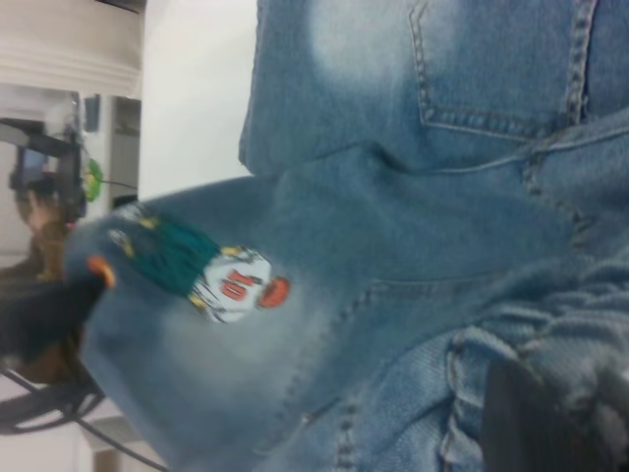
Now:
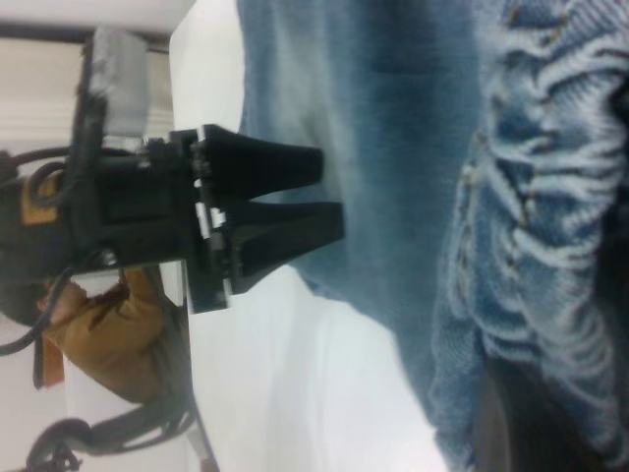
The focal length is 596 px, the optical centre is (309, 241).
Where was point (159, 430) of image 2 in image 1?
[58, 412]
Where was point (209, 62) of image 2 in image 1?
[201, 18]
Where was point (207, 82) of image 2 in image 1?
[195, 37]
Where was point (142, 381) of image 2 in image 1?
[47, 360]
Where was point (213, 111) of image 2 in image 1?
[200, 65]
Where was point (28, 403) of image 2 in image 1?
out of view
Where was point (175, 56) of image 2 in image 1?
[153, 15]
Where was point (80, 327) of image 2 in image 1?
out of view
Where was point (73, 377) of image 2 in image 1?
out of view
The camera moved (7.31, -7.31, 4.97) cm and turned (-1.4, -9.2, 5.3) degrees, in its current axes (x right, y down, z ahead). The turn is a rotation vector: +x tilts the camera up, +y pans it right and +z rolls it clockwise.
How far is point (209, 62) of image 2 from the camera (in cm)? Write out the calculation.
Same point in image 1: (201, 18)
Lens distortion: small
With the camera's turn undone = (201, 18) rotated by (1.4, 9.2, -5.3) degrees = (277, 12)
Parallax in x = 277 - 209 = 68 px
Pixels from centre = 277 - 309 = -32 px
Depth = (focal length · move right - pixels from centre · move ahead) / parallax = (596 · 7.31 - (-32) · 4.97) / 68 = (4356.76 - (-159.04)) / 68 = 4515.8 / 68 = 66.4 cm
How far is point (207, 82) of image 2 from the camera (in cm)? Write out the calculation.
Same point in image 1: (195, 37)
Lens distortion: small
With the camera's turn undone = (195, 37) rotated by (1.4, 9.2, -5.3) degrees = (273, 32)
Parallax in x = 273 - 207 = 66 px
Pixels from centre = 273 - 309 = -36 px
Depth = (focal length · move right - pixels from centre · move ahead) / parallax = (596 · 7.31 - (-36) · 4.97) / 66 = (4356.76 - (-178.92)) / 66 = 4535.68 / 66 = 68.7 cm
